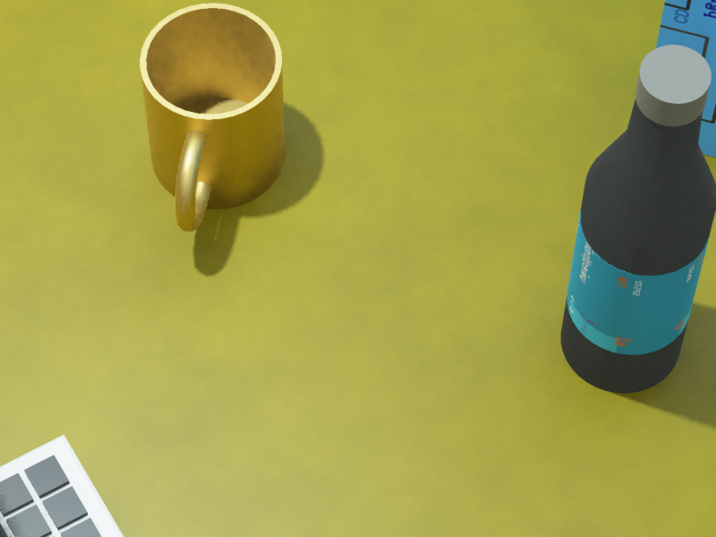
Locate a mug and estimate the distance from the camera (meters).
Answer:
(210,80), 1.280 meters

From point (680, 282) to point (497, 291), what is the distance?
0.453 ft

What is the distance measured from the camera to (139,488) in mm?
1183

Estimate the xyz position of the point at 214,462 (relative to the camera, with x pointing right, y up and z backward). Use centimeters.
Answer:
(-7.0, -9.4, -119.0)

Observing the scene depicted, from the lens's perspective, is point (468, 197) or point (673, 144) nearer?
point (673, 144)

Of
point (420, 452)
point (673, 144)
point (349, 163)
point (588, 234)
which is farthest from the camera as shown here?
point (349, 163)

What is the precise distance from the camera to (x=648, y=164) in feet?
3.479

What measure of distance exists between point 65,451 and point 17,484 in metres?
0.029

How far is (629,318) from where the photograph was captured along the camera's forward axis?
114.6 cm

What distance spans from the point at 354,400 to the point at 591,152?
0.191 metres

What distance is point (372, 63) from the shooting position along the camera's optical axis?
1.310 metres

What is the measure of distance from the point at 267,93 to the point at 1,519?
0.242 metres

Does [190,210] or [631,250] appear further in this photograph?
[190,210]

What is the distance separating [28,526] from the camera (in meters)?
1.153

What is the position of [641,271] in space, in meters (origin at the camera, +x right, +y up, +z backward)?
(0.128, -0.001, -1.109)

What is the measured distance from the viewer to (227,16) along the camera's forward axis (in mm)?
1230

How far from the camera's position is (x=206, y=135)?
3.949ft

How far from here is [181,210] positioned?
1199 millimetres
